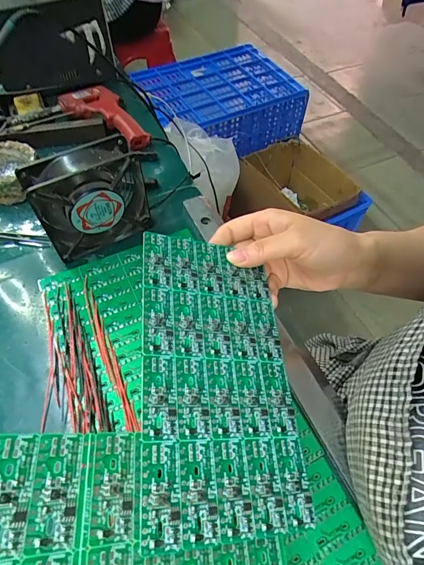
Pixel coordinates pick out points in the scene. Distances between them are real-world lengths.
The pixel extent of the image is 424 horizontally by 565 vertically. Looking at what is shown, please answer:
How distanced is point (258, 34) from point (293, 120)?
1.318m

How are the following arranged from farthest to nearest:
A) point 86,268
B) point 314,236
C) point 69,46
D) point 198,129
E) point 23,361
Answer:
point 198,129
point 69,46
point 86,268
point 23,361
point 314,236

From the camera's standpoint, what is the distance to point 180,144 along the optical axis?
85.6cm

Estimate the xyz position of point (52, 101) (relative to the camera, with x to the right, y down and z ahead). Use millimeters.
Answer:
(-267, -305, 608)

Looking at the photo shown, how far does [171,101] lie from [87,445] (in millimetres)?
1174

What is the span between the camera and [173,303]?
0.801 ft

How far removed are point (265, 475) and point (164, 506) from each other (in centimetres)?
6.1

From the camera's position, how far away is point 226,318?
25.4cm

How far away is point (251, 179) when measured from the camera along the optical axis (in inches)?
45.02

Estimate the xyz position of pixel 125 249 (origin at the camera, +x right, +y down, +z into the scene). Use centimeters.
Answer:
(-11.1, -4.3, 46.7)

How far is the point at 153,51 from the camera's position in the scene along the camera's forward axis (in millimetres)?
1300

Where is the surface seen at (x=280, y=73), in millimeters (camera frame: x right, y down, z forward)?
(241, -733, 1253)

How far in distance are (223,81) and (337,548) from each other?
1.302m

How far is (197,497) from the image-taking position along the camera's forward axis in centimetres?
18.8

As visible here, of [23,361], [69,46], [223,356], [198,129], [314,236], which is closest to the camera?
[223,356]

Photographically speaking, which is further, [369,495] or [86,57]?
[86,57]

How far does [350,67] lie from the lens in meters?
1.946

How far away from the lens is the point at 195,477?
0.633ft

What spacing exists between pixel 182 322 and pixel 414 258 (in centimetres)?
22.0

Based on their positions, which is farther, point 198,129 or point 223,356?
point 198,129

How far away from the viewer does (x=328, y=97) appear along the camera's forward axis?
5.868 ft

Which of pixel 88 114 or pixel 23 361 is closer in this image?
pixel 23 361

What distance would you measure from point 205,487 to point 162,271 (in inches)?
5.31
